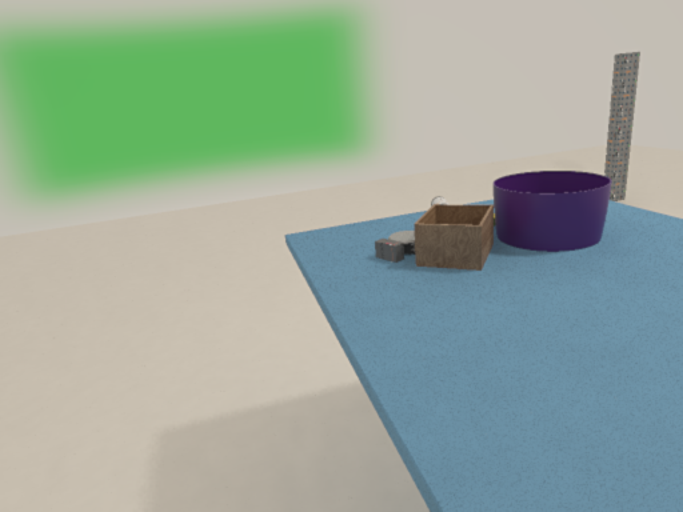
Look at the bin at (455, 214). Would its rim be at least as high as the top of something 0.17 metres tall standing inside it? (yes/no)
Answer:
No
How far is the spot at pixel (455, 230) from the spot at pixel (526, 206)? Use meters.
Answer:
About 0.18 metres
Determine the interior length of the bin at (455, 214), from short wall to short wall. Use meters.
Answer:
About 0.15 metres
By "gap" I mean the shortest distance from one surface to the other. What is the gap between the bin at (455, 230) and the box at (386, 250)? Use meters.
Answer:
About 0.04 metres
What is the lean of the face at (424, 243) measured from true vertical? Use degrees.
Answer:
About 0 deg
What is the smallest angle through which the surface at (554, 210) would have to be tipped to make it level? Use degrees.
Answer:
About 87 deg
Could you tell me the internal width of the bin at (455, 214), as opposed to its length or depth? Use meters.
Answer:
About 0.12 metres
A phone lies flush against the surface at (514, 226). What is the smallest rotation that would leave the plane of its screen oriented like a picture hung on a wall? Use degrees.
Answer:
About 5 deg
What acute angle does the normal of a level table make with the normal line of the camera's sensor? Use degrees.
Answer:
About 70 deg
